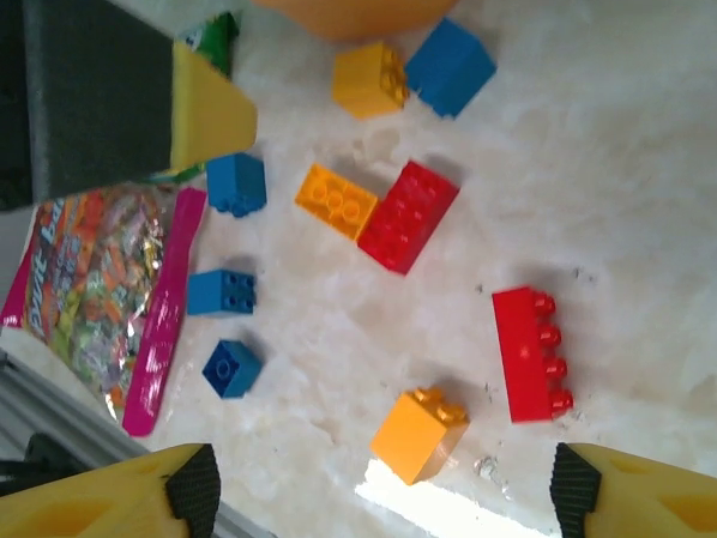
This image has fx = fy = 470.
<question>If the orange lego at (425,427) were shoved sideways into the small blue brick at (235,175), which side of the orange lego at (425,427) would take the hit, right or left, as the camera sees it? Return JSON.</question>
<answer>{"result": "left"}</answer>
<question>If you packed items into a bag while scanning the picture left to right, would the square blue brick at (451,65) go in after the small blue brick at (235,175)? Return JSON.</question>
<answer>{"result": "yes"}</answer>
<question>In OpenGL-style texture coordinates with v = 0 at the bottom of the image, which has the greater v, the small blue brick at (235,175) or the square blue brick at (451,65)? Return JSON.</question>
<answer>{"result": "the square blue brick"}</answer>
